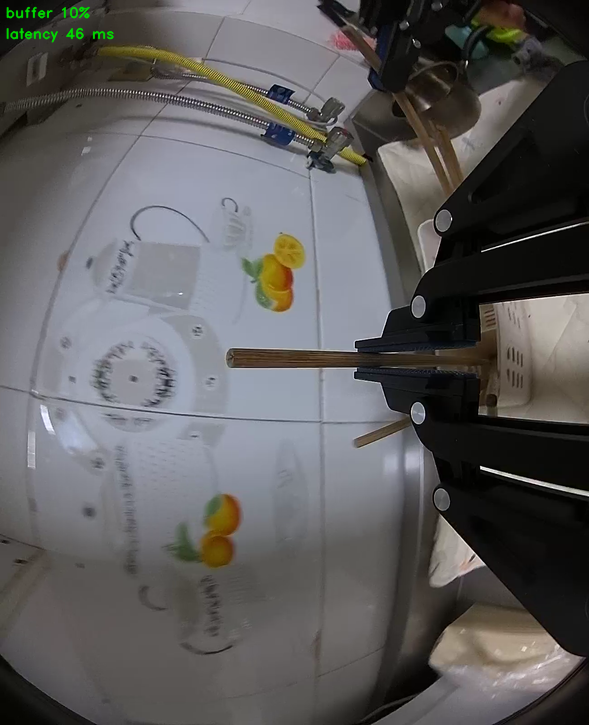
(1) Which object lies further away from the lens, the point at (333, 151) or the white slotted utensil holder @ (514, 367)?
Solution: The point at (333, 151).
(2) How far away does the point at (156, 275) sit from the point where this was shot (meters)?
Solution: 0.210 metres.
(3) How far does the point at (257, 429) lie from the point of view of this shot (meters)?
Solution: 0.219 metres.
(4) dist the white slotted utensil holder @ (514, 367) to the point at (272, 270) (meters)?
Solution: 0.254 metres.
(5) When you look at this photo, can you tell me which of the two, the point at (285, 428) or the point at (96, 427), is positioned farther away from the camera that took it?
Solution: The point at (285, 428).
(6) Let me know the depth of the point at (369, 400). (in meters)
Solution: 0.281 metres.
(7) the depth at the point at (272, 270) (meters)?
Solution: 0.266 metres.
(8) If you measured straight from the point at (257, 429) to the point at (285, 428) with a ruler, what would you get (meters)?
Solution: 0.025 metres.
